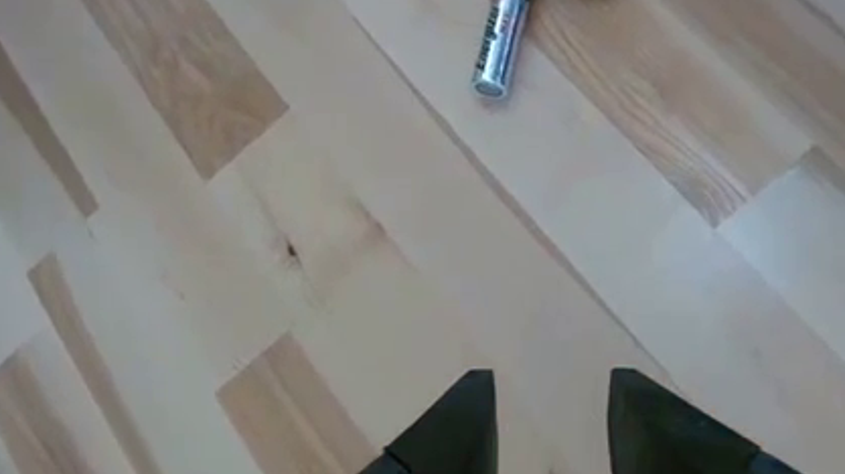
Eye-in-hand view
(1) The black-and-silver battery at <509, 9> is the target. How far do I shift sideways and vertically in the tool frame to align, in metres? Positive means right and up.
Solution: -0.002, 0.068
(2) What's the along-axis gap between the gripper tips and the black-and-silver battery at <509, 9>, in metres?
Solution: 0.163
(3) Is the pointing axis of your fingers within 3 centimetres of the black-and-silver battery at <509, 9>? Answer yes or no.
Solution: No.
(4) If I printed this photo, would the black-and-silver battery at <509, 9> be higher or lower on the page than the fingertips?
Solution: Higher.
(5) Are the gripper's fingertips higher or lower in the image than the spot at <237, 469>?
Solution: Higher.
